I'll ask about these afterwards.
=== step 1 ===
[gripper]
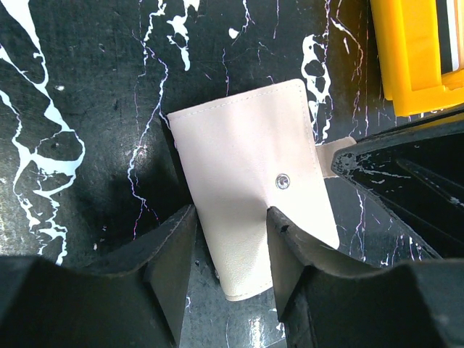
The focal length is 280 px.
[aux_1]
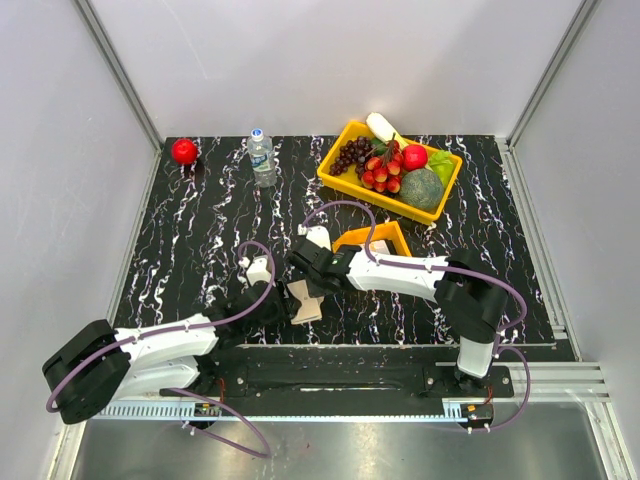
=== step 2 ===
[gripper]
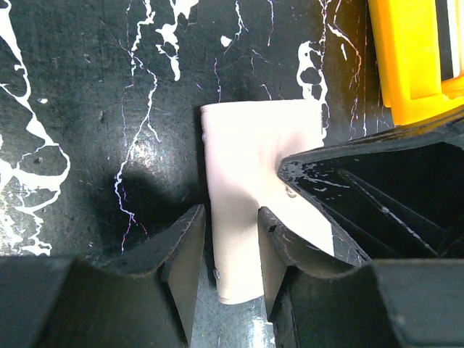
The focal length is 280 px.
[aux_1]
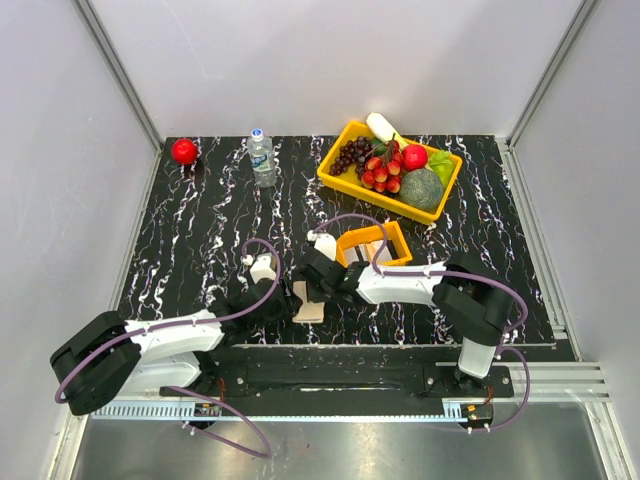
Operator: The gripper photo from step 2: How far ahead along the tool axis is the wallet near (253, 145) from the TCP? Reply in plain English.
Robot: Along the tool axis, the wallet near (253, 145) sits beyond the tool tip by 25 mm.
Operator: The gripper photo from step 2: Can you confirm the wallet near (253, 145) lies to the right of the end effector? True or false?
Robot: true
